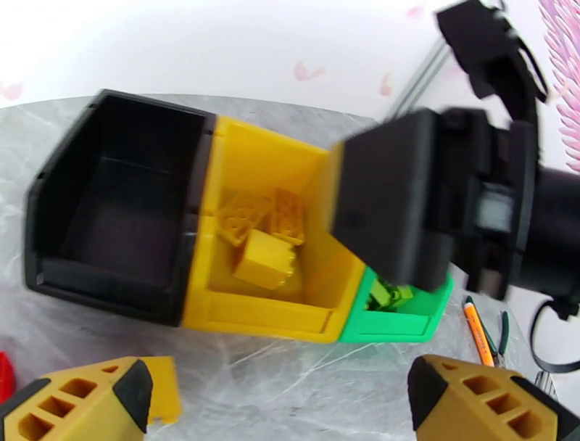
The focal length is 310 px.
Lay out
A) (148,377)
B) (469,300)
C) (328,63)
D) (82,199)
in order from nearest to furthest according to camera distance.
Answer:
(148,377), (82,199), (469,300), (328,63)

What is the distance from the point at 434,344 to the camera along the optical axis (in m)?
0.309

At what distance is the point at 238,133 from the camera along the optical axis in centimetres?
27.2

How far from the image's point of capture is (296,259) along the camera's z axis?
0.300 metres

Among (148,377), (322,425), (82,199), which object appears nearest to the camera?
(148,377)

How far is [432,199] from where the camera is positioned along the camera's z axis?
0.305ft

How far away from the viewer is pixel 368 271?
0.725ft

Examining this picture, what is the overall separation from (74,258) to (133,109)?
0.462 feet

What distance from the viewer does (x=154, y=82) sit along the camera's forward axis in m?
0.369

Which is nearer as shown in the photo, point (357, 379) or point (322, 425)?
point (322, 425)

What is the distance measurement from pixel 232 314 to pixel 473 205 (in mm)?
161

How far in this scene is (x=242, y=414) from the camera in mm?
189

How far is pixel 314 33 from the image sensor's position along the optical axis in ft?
1.374

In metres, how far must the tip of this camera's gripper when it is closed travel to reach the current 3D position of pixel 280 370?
0.150

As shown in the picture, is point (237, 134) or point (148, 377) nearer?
point (148, 377)

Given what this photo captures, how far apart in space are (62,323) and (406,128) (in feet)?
0.785

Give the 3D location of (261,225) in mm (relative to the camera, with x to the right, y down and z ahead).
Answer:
(-19, -1, 292)

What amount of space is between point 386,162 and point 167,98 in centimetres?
38.7

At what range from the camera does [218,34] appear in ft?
1.165

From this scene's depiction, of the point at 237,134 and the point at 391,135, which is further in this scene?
the point at 237,134

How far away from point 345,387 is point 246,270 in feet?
0.443

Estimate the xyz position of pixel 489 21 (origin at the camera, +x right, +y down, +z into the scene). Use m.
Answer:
(0.099, -0.098, 0.088)

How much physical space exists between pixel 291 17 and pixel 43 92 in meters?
0.377

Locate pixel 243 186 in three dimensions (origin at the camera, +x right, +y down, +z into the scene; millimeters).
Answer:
(-39, -43, 321)

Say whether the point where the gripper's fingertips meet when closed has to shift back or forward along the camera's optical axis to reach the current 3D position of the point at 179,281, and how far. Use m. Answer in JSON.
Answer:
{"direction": "forward", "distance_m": 0.088}

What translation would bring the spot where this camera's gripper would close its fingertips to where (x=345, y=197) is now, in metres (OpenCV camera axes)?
(0.022, -0.059, 0.022)

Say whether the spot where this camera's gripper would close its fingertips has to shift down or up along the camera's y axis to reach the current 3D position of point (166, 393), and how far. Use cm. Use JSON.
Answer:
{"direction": "down", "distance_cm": 5.0}
